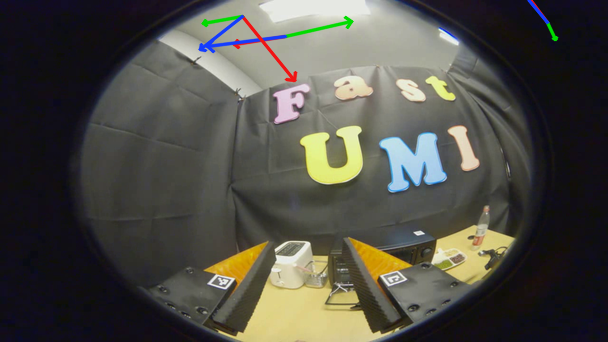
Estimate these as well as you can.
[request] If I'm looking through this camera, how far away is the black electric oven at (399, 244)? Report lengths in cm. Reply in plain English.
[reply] About 34.2 cm.
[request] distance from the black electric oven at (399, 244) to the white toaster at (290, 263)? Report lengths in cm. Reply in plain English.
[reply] 35.3 cm
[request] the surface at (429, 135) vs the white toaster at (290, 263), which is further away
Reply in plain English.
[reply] Probably the surface at (429, 135).
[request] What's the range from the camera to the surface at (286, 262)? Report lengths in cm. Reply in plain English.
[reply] It's 42.5 cm away.
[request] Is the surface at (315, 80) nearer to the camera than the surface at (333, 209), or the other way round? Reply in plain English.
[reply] The surface at (333, 209) is closer.
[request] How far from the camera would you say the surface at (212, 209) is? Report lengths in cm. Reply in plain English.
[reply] 74.7 cm from the camera.
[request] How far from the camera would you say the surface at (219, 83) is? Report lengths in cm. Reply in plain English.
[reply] The surface at (219, 83) sits about 103.8 cm away.
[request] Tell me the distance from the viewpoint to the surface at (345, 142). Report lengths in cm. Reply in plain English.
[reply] It's 79.4 cm away.
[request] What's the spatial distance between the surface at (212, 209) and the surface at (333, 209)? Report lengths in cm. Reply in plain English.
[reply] They're about 68.1 cm apart.
